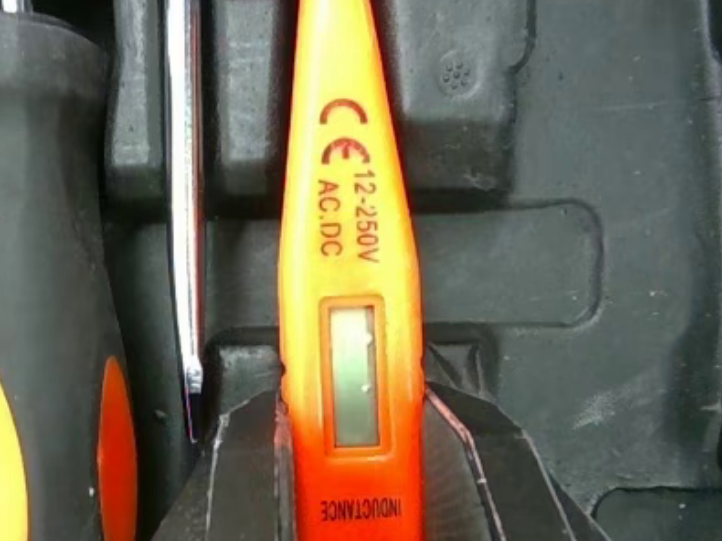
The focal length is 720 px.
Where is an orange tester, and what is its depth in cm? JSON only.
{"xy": [342, 190], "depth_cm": 8.9}
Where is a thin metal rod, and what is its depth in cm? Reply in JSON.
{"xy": [185, 190], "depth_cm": 9.8}
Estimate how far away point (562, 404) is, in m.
0.11
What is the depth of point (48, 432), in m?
0.09
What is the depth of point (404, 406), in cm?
8.9
